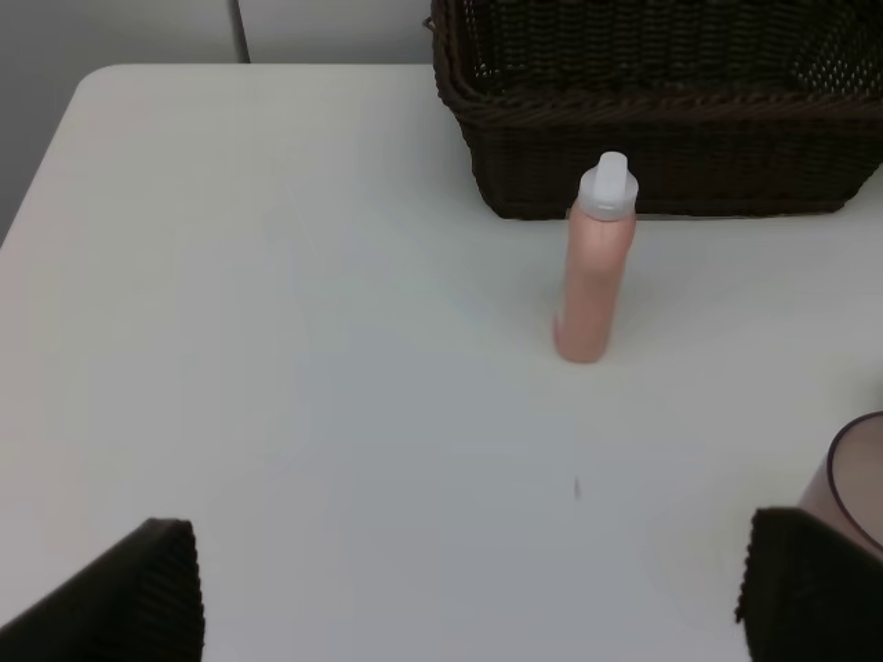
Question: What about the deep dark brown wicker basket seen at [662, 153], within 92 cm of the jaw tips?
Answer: yes

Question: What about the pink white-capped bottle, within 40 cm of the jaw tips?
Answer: yes

